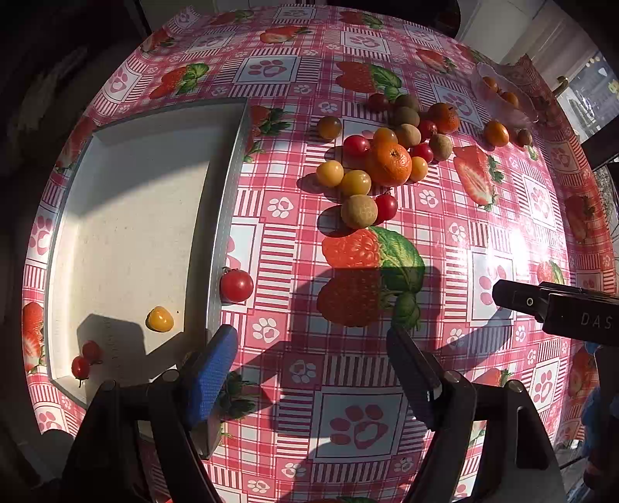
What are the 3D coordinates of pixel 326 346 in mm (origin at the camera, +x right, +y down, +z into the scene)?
(12, 61, 170)

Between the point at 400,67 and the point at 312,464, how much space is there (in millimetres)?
477

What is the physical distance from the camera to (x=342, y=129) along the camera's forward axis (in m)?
0.207

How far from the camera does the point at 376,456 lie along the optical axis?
151mm

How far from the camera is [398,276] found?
0.181 meters

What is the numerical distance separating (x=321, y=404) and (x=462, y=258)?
17.3 cm

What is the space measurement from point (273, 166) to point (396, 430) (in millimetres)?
252

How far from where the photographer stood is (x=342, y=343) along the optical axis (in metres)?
0.171

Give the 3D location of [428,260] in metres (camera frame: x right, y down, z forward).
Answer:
(0.099, -0.003, 0.185)

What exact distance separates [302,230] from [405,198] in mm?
96

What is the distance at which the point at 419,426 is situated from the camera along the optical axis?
0.157 m

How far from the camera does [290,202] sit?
189 millimetres

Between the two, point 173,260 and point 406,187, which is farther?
point 406,187

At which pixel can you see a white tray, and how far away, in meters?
(228, 201), 0.164 meters

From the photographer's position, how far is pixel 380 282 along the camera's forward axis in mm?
180

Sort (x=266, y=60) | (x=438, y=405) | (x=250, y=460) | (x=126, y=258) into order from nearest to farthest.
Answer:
(x=438, y=405) → (x=250, y=460) → (x=126, y=258) → (x=266, y=60)

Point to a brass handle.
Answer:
[562,83]

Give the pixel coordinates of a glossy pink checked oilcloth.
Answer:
(348, 426)

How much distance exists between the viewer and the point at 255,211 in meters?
0.187

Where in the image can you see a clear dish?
[518,112]
